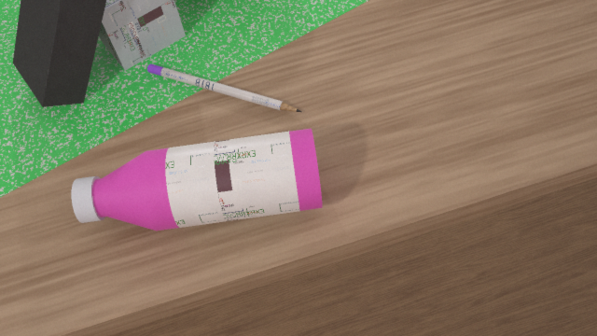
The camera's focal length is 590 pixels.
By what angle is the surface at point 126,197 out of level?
42°
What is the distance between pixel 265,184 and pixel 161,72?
165 millimetres
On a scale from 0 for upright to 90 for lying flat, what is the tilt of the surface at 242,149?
78°
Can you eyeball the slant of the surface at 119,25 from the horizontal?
90°
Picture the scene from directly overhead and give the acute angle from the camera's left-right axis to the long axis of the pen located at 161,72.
22°
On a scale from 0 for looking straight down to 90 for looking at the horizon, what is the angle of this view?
32°
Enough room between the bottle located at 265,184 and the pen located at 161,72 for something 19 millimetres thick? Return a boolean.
true
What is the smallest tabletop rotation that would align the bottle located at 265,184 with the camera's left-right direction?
7°
